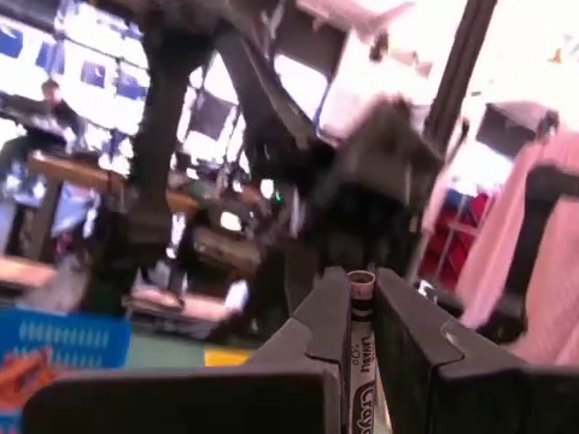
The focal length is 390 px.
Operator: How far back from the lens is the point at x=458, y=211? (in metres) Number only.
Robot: 3.26
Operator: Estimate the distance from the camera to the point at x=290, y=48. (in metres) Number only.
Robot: 3.42
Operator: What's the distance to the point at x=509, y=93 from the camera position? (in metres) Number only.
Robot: 3.43
